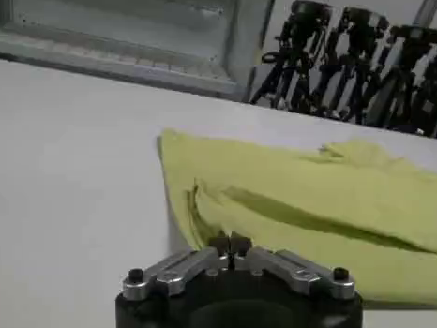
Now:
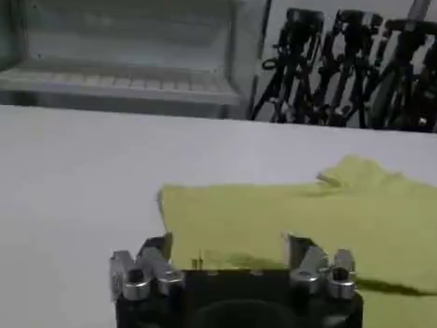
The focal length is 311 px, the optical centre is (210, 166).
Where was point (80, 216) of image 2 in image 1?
[28, 174]
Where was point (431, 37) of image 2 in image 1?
[435, 49]
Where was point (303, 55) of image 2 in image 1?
[305, 50]
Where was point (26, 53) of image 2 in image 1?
[9, 15]
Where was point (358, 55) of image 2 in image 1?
[361, 57]
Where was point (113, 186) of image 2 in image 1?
[78, 147]
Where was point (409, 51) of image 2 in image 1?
[412, 59]
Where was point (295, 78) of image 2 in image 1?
[295, 73]
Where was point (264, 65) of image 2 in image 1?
[264, 58]
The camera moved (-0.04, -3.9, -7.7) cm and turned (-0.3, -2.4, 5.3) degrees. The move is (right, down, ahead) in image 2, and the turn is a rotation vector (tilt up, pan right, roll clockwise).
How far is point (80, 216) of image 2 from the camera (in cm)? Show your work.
In image 1: (28, 174)
Lens distortion: small
Without the rotation = (28, 174) rotated by (0.3, 2.4, -5.3) degrees = (46, 188)
Disparity in x = 46 - 80 = -34 px
Pixels from centre = 46 - 210 = -164 px
Depth = (focal length × move right - pixels from centre × move ahead) / disparity = (311 × (-0.04) - (-164) × (-7.7)) / (-34) = (-12.44 - 1262.8) / (-34) = -1275.24 / (-34) = 37.5 cm
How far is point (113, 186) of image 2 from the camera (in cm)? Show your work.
In image 1: (78, 147)
Lens distortion: small
Without the rotation = (78, 147) rotated by (0.3, 2.4, -5.3) degrees = (92, 157)
Disparity in y = 157 - 186 = -29 px
Pixels from centre = 157 - 166 = -9 px
Depth = (focal length × move down - pixels from centre × move ahead) / disparity = (311 × (-3.9) - (-9) × (-7.7)) / (-29) = (-1212.9 - 69.3) / (-29) = -1282.2 / (-29) = 44.2 cm
